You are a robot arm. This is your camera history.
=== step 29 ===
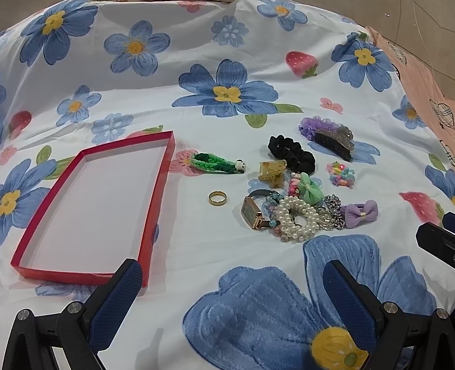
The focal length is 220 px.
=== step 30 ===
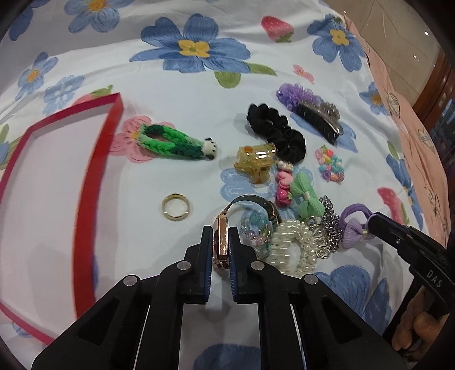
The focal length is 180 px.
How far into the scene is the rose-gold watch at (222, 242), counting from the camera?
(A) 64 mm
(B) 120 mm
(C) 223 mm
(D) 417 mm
B
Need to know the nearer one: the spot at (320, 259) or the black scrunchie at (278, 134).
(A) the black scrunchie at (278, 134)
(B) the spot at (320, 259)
B
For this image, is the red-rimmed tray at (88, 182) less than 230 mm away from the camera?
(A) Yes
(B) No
A
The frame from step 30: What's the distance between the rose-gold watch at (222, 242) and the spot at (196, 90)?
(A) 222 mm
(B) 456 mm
A
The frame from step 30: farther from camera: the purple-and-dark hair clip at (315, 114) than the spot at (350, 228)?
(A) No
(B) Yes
B
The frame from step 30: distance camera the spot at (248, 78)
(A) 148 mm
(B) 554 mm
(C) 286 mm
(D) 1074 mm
C
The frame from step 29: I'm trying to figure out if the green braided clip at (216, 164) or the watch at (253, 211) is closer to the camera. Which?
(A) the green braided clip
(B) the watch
B
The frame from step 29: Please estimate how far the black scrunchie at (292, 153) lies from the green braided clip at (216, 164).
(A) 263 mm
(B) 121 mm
B
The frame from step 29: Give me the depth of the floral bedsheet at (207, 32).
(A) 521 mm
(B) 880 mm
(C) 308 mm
A
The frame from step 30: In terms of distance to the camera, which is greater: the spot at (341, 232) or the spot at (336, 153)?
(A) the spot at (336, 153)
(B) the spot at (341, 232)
A
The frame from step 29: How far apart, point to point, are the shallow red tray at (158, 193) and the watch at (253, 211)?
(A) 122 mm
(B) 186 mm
A
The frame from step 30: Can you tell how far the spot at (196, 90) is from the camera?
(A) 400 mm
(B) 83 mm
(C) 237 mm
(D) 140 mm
C
